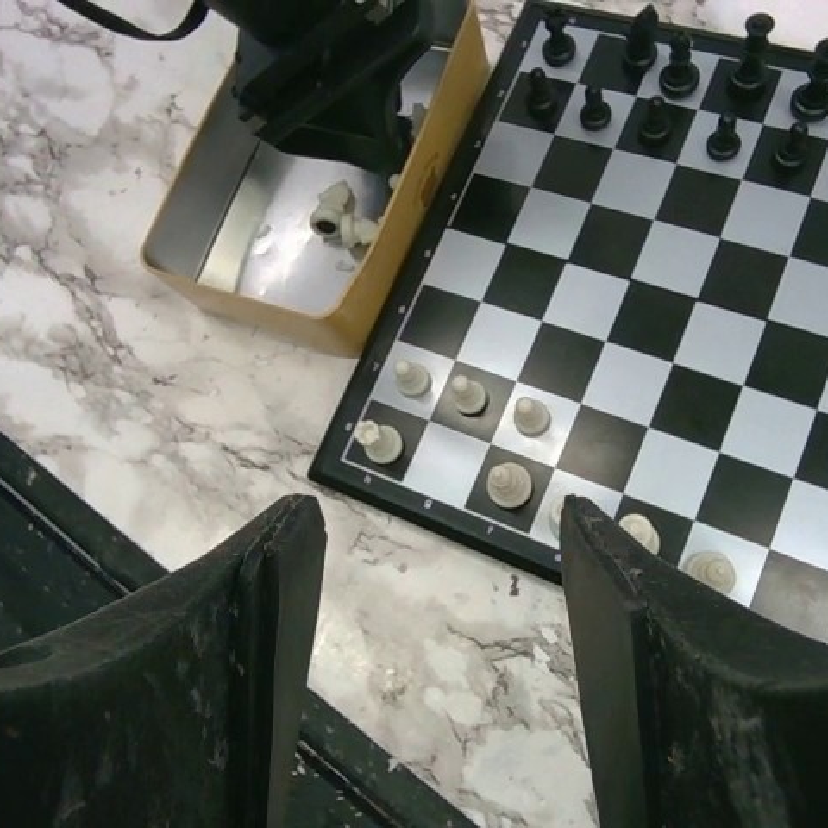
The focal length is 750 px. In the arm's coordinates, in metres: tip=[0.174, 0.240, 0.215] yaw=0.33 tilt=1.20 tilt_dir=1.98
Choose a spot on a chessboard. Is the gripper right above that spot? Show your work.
Chessboard: at (742, 259)
Where the gripper would land: (544, 597)
Offset right in the image ≈ 0.098 m
Offset up in the image ≈ 0.145 m
Image right, in the arm's axes = (cos(yaw), sin(yaw)) = (cos(0.33), sin(0.33)) = (0.946, 0.324)
Image up, in the arm's axes = (-sin(yaw), cos(yaw)) = (-0.324, 0.946)
Move = offset right × image right + offset up × image up = 0.098 × (0.946, 0.324) + 0.145 × (-0.324, 0.946) = (0.046, 0.169) m
Goal = tip + move = (0.174, 0.240) + (0.046, 0.169) = (0.220, 0.409) m
Length of the move = √(0.046² + 0.169²) = 0.175 m
Lined up (within 0.02 m)? 0.175 ≥ 0.02, so no
